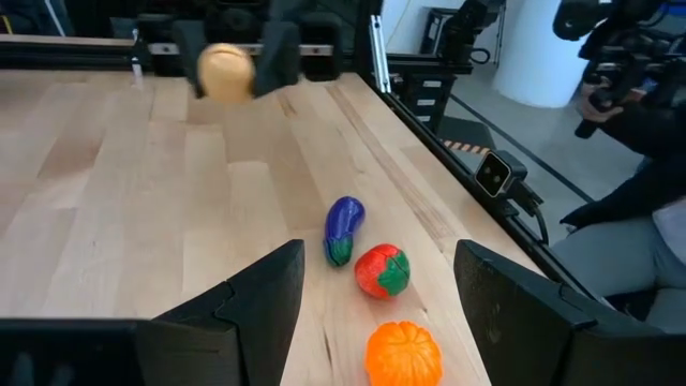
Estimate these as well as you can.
Q1. In the real world, how wide is the eggplant at pixel (x=346, y=212)? Reply in plain English.
A1. My estimate is 3.0 cm.

Q2. Is the ribbed orange toy fruit at pixel (x=403, y=352) or the eggplant at pixel (x=346, y=212) the nearer one? Reply in plain English.
A2. The ribbed orange toy fruit is nearer the lens.

